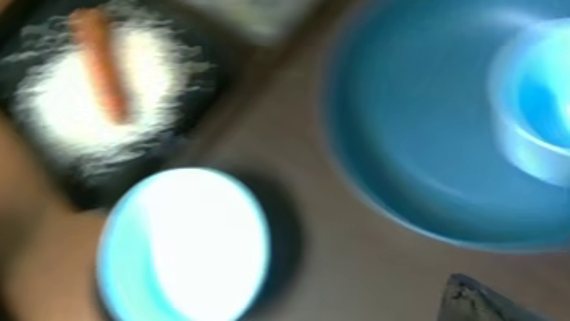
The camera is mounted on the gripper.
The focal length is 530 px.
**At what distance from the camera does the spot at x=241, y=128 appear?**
0.43 meters

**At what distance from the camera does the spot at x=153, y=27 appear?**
0.49 meters

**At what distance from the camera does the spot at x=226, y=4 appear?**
0.40 meters

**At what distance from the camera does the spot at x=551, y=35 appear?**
0.31 meters

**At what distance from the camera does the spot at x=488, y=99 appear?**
0.39 meters

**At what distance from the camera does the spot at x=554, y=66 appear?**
0.33 meters

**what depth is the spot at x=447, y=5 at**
0.41 meters

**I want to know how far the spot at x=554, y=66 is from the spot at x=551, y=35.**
0.02 meters

